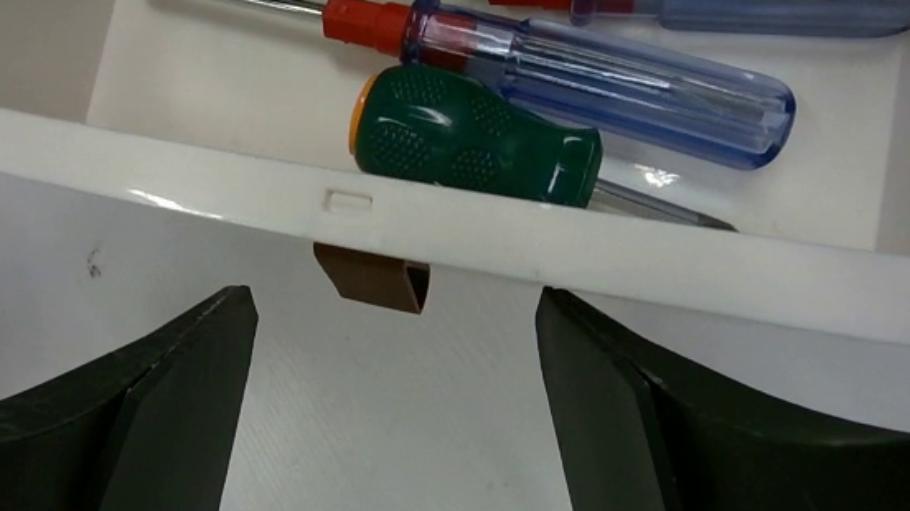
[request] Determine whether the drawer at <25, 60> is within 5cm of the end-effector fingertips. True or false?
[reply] False
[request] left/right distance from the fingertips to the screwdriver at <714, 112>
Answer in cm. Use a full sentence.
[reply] The lateral shift required before the jaws line up with the screwdriver at <714, 112> is 7.7cm to the right.
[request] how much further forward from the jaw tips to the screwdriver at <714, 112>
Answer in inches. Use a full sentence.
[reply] Along the tool axis, the screwdriver at <714, 112> sits beyond the tool tip by 1.4in.
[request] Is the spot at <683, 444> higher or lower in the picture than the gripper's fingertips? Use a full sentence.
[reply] In the picture, the spot at <683, 444> appears lower than the gripper's fingertips.
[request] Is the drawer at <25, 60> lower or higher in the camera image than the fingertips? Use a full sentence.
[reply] In the camera image, the drawer at <25, 60> appears higher than the fingertips.
